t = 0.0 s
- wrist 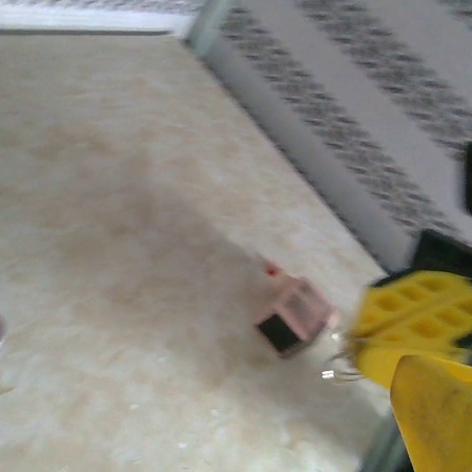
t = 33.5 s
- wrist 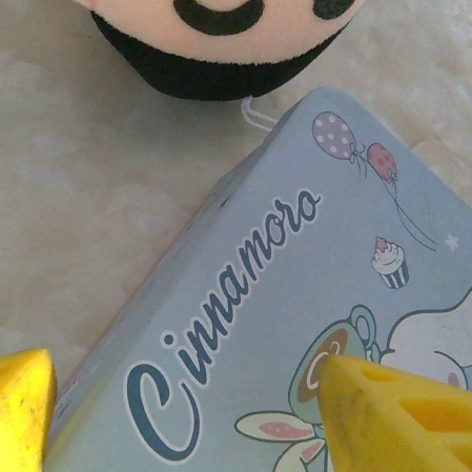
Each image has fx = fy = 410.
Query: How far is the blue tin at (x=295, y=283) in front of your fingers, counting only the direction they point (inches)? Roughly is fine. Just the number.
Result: 1
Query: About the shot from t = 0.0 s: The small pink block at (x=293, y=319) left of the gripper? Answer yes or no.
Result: No.
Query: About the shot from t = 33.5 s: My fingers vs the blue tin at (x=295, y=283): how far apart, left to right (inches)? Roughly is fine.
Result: 1 right
